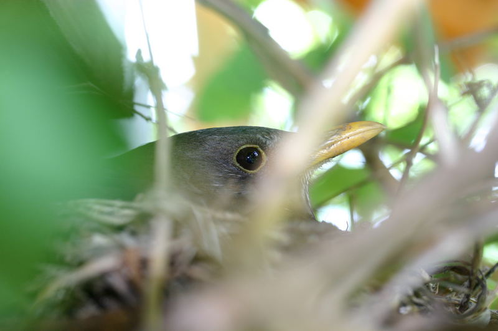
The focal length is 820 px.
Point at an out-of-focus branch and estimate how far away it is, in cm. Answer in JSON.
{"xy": [379, 168], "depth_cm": 31.9}
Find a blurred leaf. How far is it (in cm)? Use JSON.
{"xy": [231, 88], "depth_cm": 33.1}
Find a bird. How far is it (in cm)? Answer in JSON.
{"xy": [224, 163], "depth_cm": 31.9}
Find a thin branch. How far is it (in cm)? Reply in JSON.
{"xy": [424, 119], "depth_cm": 27.4}
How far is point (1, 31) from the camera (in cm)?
19.6
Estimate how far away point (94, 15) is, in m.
0.226
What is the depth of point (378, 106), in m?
0.345
